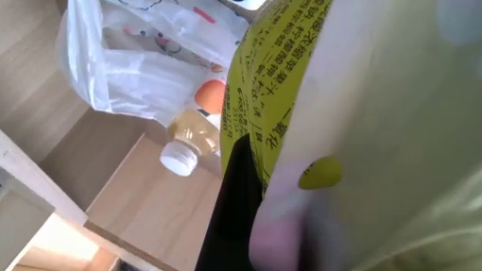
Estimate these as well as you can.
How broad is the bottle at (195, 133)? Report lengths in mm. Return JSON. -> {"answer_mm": 69}
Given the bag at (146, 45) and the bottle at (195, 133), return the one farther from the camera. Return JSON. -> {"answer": "bag"}
